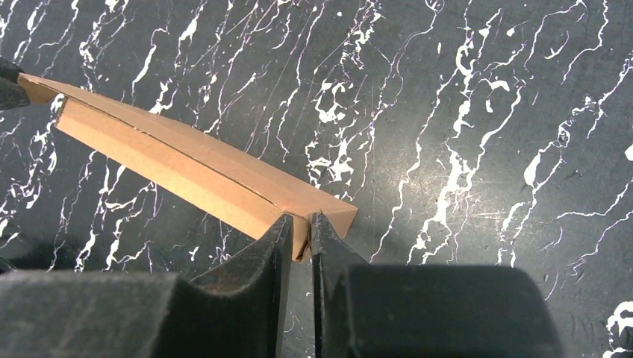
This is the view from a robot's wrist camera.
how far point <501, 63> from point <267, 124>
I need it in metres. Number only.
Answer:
0.220
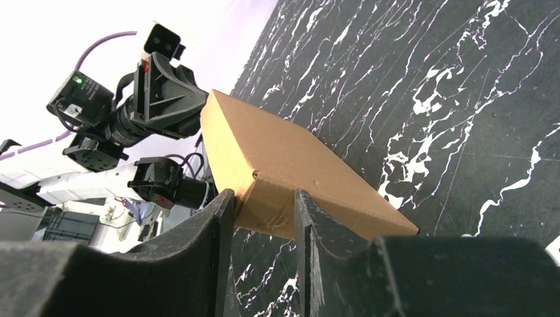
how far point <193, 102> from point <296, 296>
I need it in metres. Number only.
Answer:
0.233
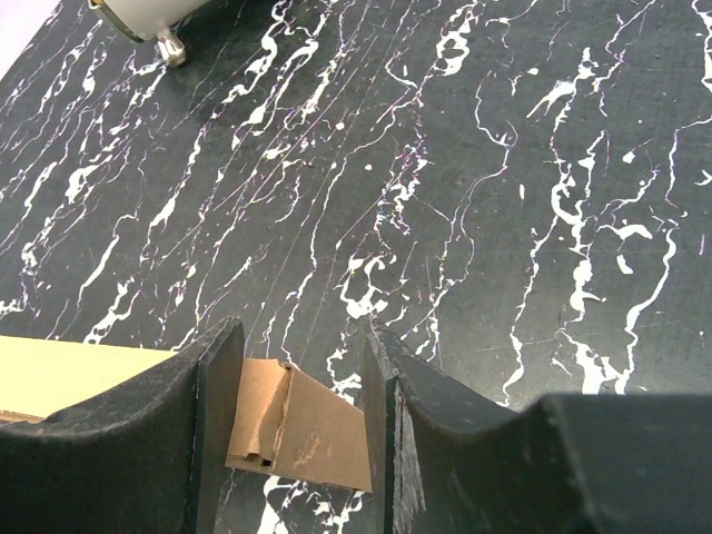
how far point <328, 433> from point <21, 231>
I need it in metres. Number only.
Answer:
0.409
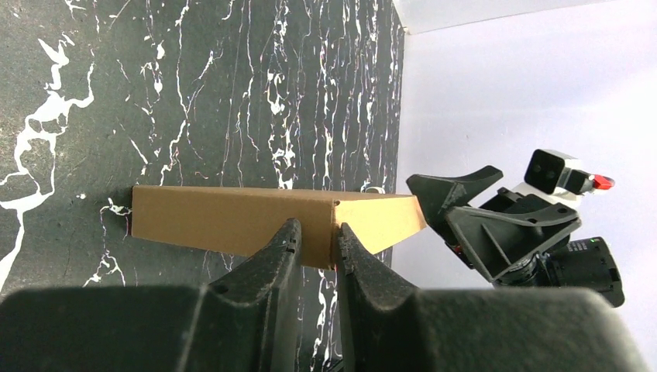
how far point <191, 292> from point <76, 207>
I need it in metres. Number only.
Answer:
0.177
